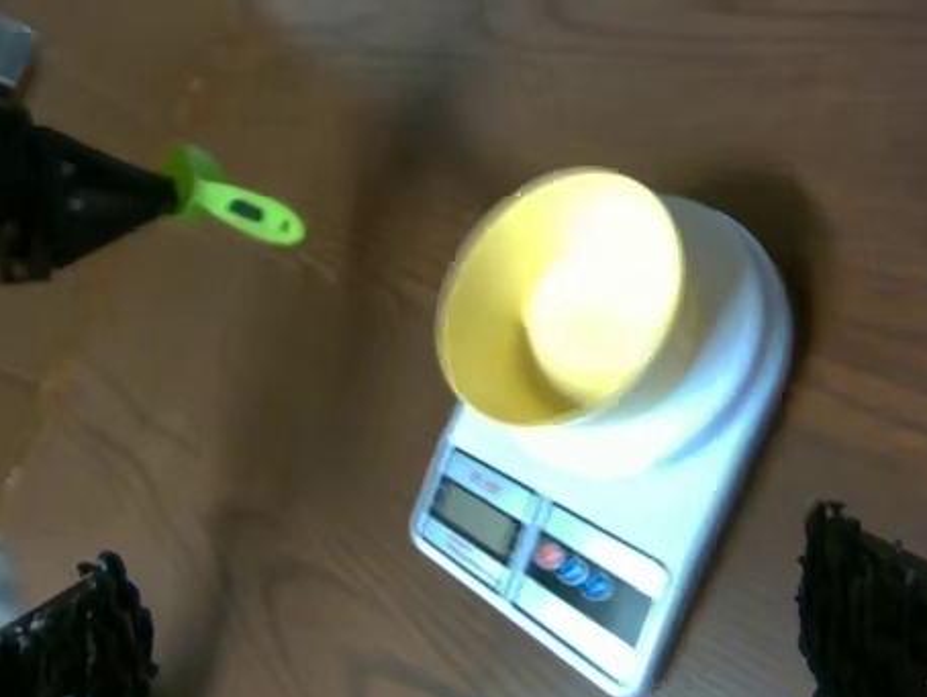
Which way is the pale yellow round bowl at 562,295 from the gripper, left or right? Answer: Right!
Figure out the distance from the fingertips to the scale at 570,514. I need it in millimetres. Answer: 228 millimetres from the fingertips.
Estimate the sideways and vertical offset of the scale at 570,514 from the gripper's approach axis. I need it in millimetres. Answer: You'd move 56 millimetres right and 123 millimetres down.
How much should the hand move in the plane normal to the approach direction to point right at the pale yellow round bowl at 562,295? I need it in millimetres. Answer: Go 55 millimetres right and 35 millimetres down.
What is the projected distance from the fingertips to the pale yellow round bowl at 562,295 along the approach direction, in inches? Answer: Approximately 9.6 inches.
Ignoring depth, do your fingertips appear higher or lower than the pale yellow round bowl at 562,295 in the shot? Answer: In the shot, the fingertips appear lower than the pale yellow round bowl at 562,295.
